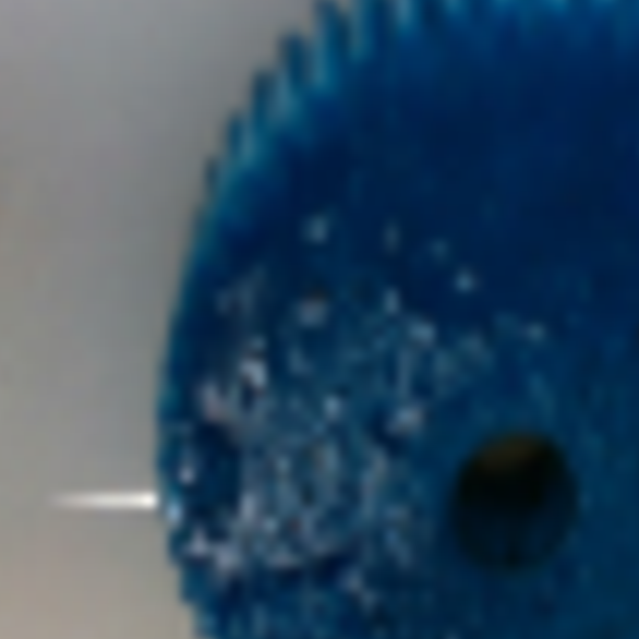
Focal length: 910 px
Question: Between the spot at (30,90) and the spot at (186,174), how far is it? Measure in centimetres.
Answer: 6.5cm

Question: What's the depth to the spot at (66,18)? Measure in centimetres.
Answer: 30.4cm

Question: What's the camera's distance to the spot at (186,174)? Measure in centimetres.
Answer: 32.1cm

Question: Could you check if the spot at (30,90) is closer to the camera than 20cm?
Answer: no

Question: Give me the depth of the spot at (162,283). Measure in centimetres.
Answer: 33.4cm

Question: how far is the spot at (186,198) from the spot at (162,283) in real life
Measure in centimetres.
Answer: 3.3cm

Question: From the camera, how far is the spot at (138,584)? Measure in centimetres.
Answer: 36.4cm

